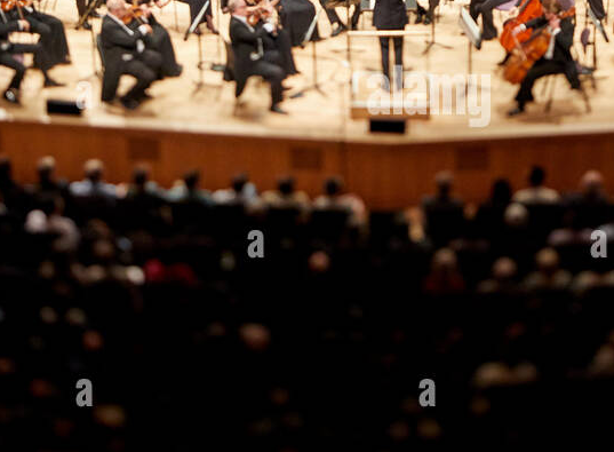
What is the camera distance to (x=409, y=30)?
14.6 meters

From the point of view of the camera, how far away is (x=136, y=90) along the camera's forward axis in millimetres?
13133

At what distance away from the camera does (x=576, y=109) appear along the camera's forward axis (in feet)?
42.5

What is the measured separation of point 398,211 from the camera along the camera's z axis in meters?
11.0

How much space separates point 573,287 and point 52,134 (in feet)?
15.5

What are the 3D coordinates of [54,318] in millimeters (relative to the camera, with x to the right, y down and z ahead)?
(-1440, 527, 9880)

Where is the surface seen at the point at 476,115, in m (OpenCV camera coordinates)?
(1.28, -0.84, 12.81)

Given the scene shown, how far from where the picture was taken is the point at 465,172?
490 inches

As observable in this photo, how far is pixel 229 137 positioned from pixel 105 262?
254 centimetres

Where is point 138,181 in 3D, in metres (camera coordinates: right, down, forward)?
(-1.06, -0.28, 10.82)

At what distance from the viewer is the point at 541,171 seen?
1082 centimetres

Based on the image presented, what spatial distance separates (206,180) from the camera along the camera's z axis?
42.0ft

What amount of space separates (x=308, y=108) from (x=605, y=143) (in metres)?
2.31

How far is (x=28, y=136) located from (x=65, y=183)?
1.71 m

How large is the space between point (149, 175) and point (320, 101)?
2171 millimetres

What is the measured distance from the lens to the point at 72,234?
10.5 meters

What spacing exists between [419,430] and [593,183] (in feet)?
7.80

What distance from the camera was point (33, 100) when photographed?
13.4 metres
